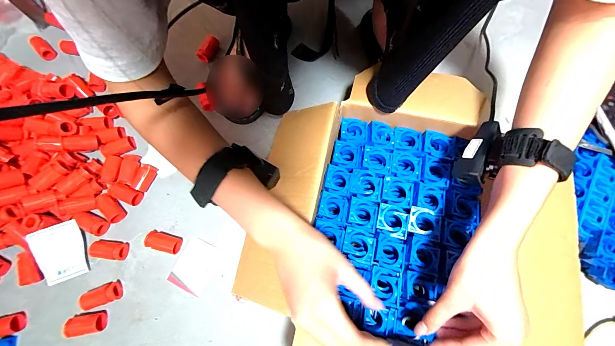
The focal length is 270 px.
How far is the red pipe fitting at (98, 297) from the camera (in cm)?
37.9
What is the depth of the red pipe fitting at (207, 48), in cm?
49.7
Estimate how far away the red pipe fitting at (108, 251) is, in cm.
39.7
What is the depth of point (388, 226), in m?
0.347
